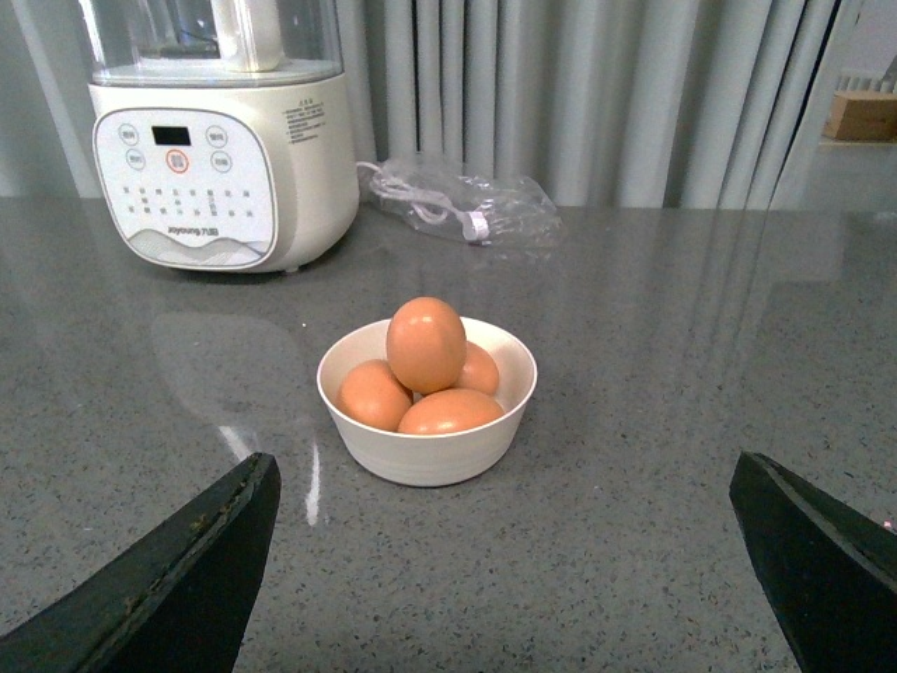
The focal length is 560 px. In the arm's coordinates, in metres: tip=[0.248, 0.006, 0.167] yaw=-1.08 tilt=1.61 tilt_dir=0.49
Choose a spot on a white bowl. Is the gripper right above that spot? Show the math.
White bowl: pixel (428, 460)
Spot straight below the gripper: below the picture
Offset right in the picture ≈ -0.021 m
Offset up in the picture ≈ 0.135 m
Picture right, in the arm's axes = (cos(yaw), sin(yaw)) = (cos(-1.08), sin(-1.08)) = (0.471, -0.882)
Picture up, in the arm's axes = (-sin(yaw), cos(yaw)) = (0.882, 0.471)
Move = offset right · picture right + offset up · picture up = -0.021 · (0.471, -0.882) + 0.135 · (0.882, 0.471) = (0.109, 0.082) m
New position = tip + move = (0.248, 0.006) + (0.109, 0.082) = (0.357, 0.088) m
Distance to move = √(0.109² + 0.082²) = 0.136 m
Lined up (within 0.02 m)? 0.136 ≥ 0.02, so no
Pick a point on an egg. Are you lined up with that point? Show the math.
Egg: pixel (428, 344)
Spot straight below the gripper: below the picture
Offset right in the picture ≈ -0.021 m
Offset up in the picture ≈ 0.171 m
Picture right, in the arm's axes = (cos(yaw), sin(yaw)) = (cos(-1.08), sin(-1.08)) = (0.471, -0.882)
Picture up, in the arm's axes = (-sin(yaw), cos(yaw)) = (0.882, 0.471)
Move = offset right · picture right + offset up · picture up = -0.021 · (0.471, -0.882) + 0.171 · (0.882, 0.471) = (0.141, 0.099) m
New position = tip + move = (0.248, 0.006) + (0.141, 0.099) = (0.389, 0.105) m
Distance to move = √(0.141² + 0.099²) = 0.172 m
Lined up (within 0.02 m)? 0.172 ≥ 0.02, so no
